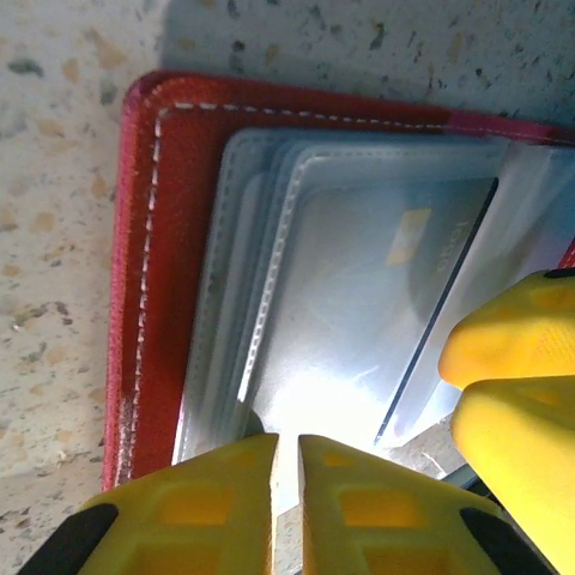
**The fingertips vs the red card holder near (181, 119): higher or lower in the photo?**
In the photo, the fingertips appear lower than the red card holder near (181, 119).

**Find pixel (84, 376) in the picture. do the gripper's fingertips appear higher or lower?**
The gripper's fingertips are lower in the picture.

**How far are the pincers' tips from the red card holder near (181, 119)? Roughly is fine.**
Something like 7 centimetres.

